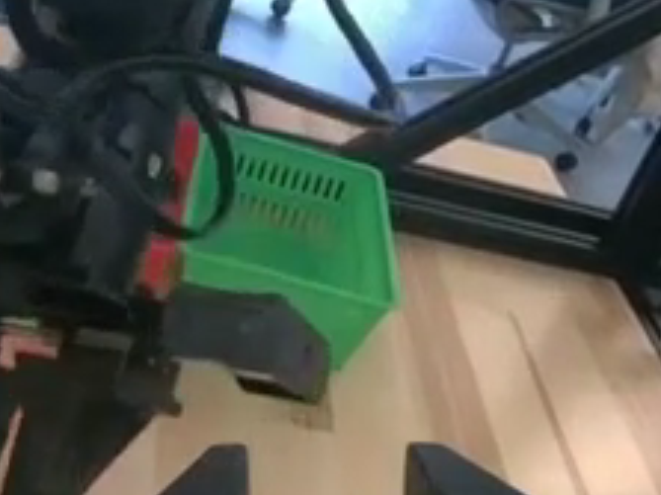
Query: What's the depth of the spot at pixel (176, 300) in this frame?
Result: 25.6 centimetres
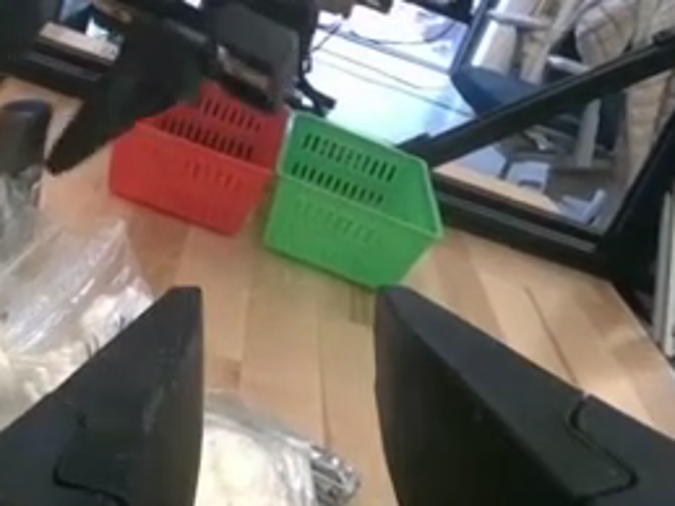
Query: What's the depth of the spot at pixel (551, 447) in this frame?
Result: 6.9 centimetres
